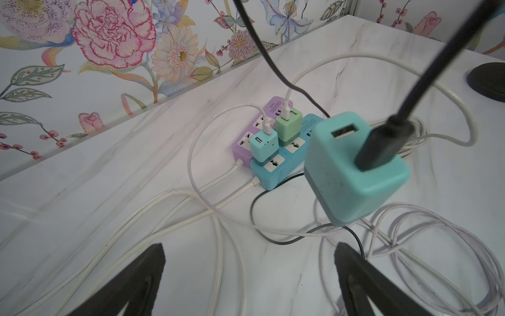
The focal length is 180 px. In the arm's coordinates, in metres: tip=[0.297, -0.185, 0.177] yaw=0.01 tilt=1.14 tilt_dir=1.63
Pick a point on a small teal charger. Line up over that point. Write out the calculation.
Small teal charger: pixel (264, 147)
Spot straight below the gripper: (265, 281)
Error right in the picture: about 0.010 m
Error up in the picture: about 0.145 m
Picture right, in the arm's axes = (cos(yaw), sin(yaw)) = (cos(0.01), sin(0.01)) = (1.000, 0.010)
Picture up, in the arm's axes = (-sin(yaw), cos(yaw)) = (-0.010, 1.000)
Move = error right * picture right + error up * picture up = 0.010 * (1.000, 0.010) + 0.145 * (-0.010, 1.000) = (0.009, 0.145) m
Target = tip + move = (0.297, -0.185) + (0.009, 0.145) = (0.306, -0.040) m
Distance to move = sqrt(0.009^2 + 0.145^2) = 0.145 m
Lined up before moving (within 0.02 m)? 0.145 >= 0.02, so no
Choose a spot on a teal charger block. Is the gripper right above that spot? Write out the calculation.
Teal charger block: pixel (352, 168)
Spot straight below the gripper: (265, 281)
Error right in the picture: about 0.057 m
Error up in the picture: about 0.032 m
Picture right, in the arm's axes = (cos(yaw), sin(yaw)) = (cos(0.01), sin(0.01)) = (1.000, 0.010)
Picture up, in the arm's axes = (-sin(yaw), cos(yaw)) = (-0.010, 1.000)
Move = error right * picture right + error up * picture up = 0.057 * (1.000, 0.010) + 0.032 * (-0.010, 1.000) = (0.057, 0.033) m
Target = tip + move = (0.297, -0.185) + (0.057, 0.033) = (0.354, -0.152) m
Distance to move = sqrt(0.057^2 + 0.033^2) = 0.066 m
Lined up (within 0.02 m)? 0.066 >= 0.02, so no
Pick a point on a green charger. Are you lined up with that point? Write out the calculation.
Green charger: pixel (288, 128)
Spot straight below the gripper: (265, 281)
Error right in the picture: about 0.050 m
Error up in the picture: about 0.178 m
Picture right, in the arm's axes = (cos(yaw), sin(yaw)) = (cos(0.01), sin(0.01)) = (1.000, 0.010)
Picture up, in the arm's axes = (-sin(yaw), cos(yaw)) = (-0.010, 1.000)
Move = error right * picture right + error up * picture up = 0.050 * (1.000, 0.010) + 0.178 * (-0.010, 1.000) = (0.048, 0.178) m
Target = tip + move = (0.297, -0.185) + (0.048, 0.178) = (0.345, -0.007) m
Distance to move = sqrt(0.048^2 + 0.178^2) = 0.184 m
Lined up (within 0.02 m)? 0.184 >= 0.02, so no
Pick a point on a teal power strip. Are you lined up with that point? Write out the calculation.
Teal power strip: pixel (273, 174)
Spot straight below the gripper: (265, 281)
Error right in the picture: about 0.021 m
Error up in the picture: about 0.124 m
Picture right, in the arm's axes = (cos(yaw), sin(yaw)) = (cos(0.01), sin(0.01)) = (1.000, 0.010)
Picture up, in the arm's axes = (-sin(yaw), cos(yaw)) = (-0.010, 1.000)
Move = error right * picture right + error up * picture up = 0.021 * (1.000, 0.010) + 0.124 * (-0.010, 1.000) = (0.020, 0.124) m
Target = tip + move = (0.297, -0.185) + (0.020, 0.124) = (0.317, -0.061) m
Distance to move = sqrt(0.020^2 + 0.124^2) = 0.126 m
Lined up (within 0.02 m)? 0.126 >= 0.02, so no
